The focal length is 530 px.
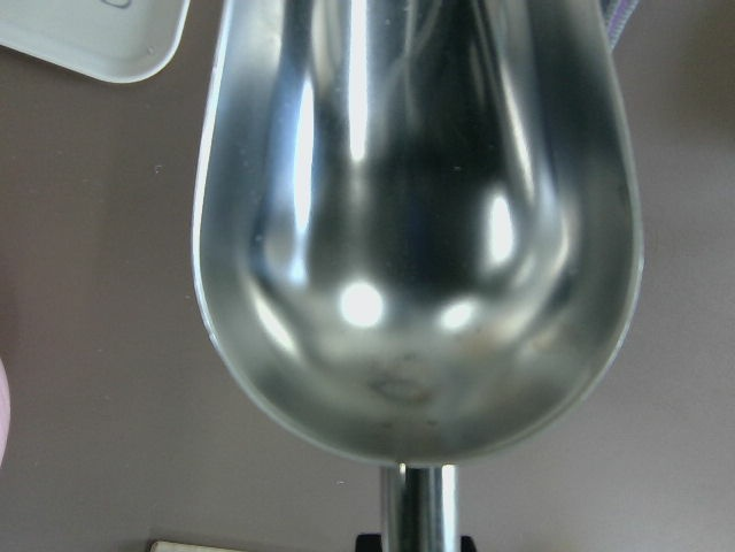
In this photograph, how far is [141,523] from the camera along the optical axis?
0.403 metres

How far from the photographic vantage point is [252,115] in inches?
5.61

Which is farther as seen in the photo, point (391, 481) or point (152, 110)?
point (152, 110)

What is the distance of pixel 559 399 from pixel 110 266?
0.276 m

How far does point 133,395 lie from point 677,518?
0.489 metres

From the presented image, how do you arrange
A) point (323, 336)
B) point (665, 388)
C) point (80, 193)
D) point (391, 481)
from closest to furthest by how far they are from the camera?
point (391, 481) < point (323, 336) < point (80, 193) < point (665, 388)

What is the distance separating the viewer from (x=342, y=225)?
0.144 meters

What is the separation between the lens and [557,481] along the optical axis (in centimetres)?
45.0

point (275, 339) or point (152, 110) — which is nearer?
point (275, 339)

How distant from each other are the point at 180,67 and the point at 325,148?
0.179m

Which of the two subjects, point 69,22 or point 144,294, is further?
point 144,294

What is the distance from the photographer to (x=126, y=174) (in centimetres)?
29.8

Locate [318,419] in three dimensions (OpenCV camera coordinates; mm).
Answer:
(-12, 34, 123)

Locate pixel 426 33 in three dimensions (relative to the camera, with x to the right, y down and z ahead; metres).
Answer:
(0.016, -0.067, 0.148)

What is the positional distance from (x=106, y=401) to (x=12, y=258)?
111mm

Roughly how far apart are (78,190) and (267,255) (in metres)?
0.216

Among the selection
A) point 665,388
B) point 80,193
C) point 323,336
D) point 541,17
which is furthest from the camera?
point 665,388

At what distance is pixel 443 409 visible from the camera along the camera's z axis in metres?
0.127

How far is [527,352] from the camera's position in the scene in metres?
0.139

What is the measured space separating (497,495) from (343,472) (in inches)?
5.38

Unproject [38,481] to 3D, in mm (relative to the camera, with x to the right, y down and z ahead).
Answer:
(-234, 146, 374)

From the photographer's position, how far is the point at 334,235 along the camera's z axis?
143 millimetres

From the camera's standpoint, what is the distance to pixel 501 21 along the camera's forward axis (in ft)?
0.495
